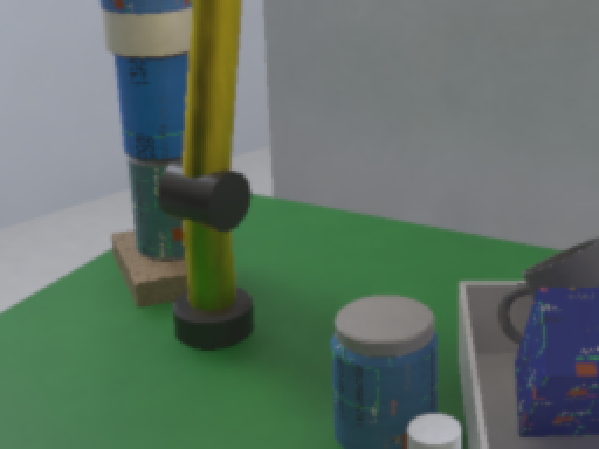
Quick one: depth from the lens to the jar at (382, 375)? 32.0 inches
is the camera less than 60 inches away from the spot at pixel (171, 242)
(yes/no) Yes
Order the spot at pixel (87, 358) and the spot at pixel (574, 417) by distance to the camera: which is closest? The spot at pixel (574, 417)
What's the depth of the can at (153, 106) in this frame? 41.9 inches
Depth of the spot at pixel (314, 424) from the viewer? 35.6 inches
